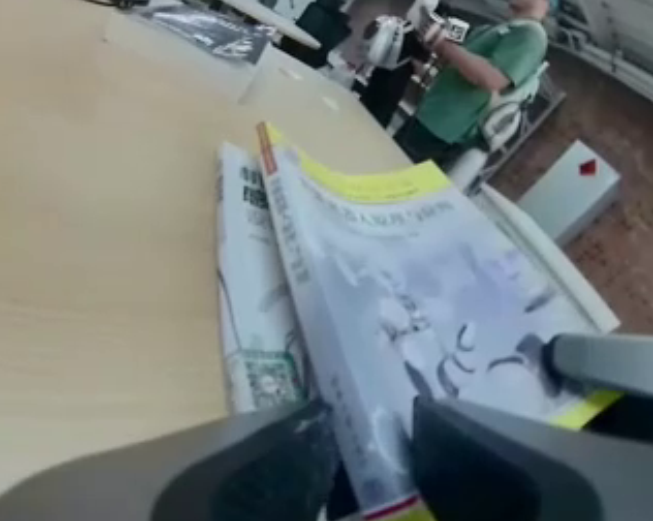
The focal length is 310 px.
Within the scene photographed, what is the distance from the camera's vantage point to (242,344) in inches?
4.96

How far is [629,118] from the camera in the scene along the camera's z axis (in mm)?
2133

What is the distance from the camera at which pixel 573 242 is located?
2.537m

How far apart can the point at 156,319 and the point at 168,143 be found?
143mm

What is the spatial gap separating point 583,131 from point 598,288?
1.700 metres

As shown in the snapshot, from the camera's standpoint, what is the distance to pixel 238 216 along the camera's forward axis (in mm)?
178

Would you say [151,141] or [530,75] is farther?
[530,75]

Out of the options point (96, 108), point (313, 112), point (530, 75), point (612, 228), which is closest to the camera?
point (96, 108)

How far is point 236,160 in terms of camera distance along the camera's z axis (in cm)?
21.6

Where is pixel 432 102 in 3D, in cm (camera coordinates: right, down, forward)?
(42.3, -64.7, 113.3)

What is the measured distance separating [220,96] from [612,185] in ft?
9.640

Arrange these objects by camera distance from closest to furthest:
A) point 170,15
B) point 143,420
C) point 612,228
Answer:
point 143,420, point 170,15, point 612,228

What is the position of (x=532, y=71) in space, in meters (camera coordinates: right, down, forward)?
(0.754, -0.713, 0.902)

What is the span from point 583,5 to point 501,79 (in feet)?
8.924

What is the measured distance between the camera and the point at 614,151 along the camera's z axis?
7.419 ft

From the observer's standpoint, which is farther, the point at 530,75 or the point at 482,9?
the point at 482,9

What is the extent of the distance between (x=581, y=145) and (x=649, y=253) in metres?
1.183

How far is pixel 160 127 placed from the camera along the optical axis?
0.214 meters

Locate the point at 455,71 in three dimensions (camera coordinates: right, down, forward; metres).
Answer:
(0.500, -0.758, 1.055)

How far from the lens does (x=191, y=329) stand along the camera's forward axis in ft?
0.408

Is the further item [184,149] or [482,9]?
[482,9]

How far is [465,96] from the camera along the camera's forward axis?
1049 mm

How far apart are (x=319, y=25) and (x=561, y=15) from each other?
108.23 inches
